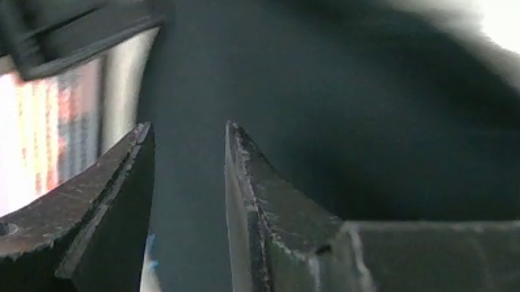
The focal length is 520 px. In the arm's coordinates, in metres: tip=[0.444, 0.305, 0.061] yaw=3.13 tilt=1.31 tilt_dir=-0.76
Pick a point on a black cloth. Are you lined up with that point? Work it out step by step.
Black cloth: at (341, 88)
Going straight down, the gripper lands at: (324, 122)
Error right in the image ≈ 0.008 m
Error up in the image ≈ 0.013 m
Image right, in the arm's axes = (cos(yaw), sin(yaw)) = (cos(3.13), sin(3.13)) = (-1.000, 0.012)
Image up, in the arm's axes = (-sin(yaw), cos(yaw)) = (-0.012, -1.000)
Move = error right · image right + error up · image up = 0.008 · (-1.000, 0.012) + 0.013 · (-0.012, -1.000) = (-0.008, -0.013) m
Goal = tip + move = (0.444, 0.305) + (-0.008, -0.013) = (0.436, 0.292) m
Distance to move = √((-0.008)² + (-0.013)²) = 0.015 m
Lined up (within 0.02 m)? 0.015 < 0.02, so yes
